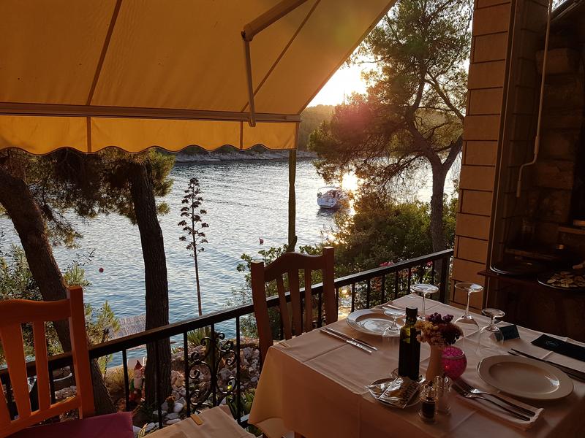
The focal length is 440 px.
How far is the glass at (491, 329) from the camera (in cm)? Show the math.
Edges: (487, 308), (481, 352)
Actual size ~ 14.1 cm
Apparent size = sqrt((487 - 481)**2 + (352 - 308)**2) = 44 px
Depth = focal length * actual size / apparent size = 440 * 14.1 / 44 = 141.0 cm
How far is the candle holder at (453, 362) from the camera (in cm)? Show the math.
Edges: (453, 345), (453, 380)
Actual size ~ 9.6 cm
Apparent size = 380 - 345 = 35 px
Depth = focal length * actual size / apparent size = 440 * 9.6 / 35 = 120.7 cm
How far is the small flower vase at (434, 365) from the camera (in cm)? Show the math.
Edges: (438, 345), (432, 381)
Actual size ~ 10.1 cm
Apparent size = sqrt((438 - 432)**2 + (381 - 345)**2) = 36 px
Depth = focal length * actual size / apparent size = 440 * 10.1 / 36 = 123.4 cm
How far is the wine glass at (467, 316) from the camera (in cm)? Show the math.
Edges: (467, 282), (467, 336)
Actual size ~ 17.1 cm
Apparent size = 336 - 282 = 54 px
Depth = focal length * actual size / apparent size = 440 * 17.1 / 54 = 139.3 cm
